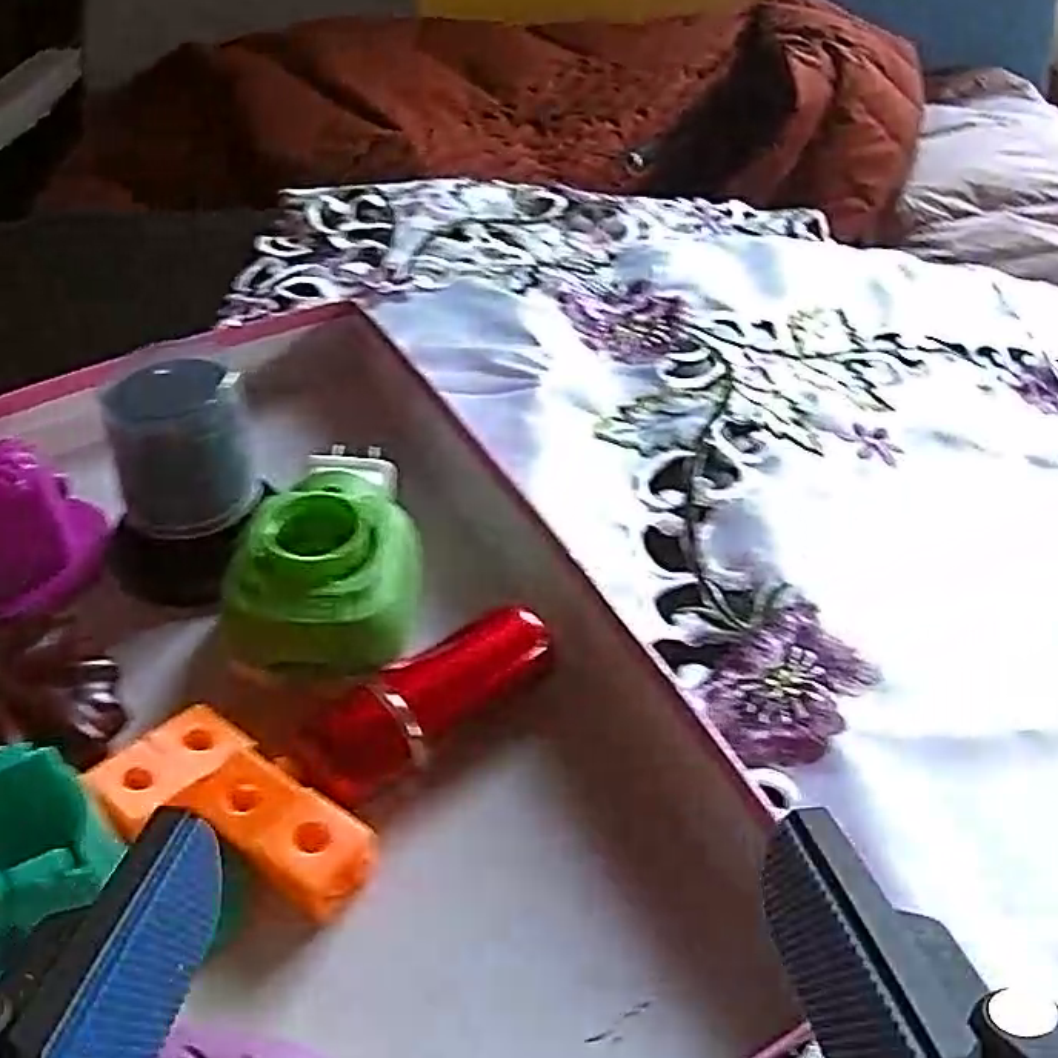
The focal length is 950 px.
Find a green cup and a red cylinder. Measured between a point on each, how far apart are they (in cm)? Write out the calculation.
Green cup: pixel (328, 575), depth: about 23.8 cm
Red cylinder: pixel (428, 698), depth: about 23.0 cm
Gap in the image plane: about 4.0 cm
Depth gap = 23.8 - 23.0 = 0.8 cm
Total distance = sqrt(gap in the image plane^2 + depth gap^2) = sqrt(4.0^2 + 0.8^2) = 4.1 cm
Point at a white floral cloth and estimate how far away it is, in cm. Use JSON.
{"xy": [974, 598], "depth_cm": 30.4}
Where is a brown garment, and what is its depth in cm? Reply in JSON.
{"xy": [512, 106], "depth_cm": 73.3}
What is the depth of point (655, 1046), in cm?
18.9
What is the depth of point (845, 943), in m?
0.082
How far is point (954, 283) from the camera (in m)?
0.487
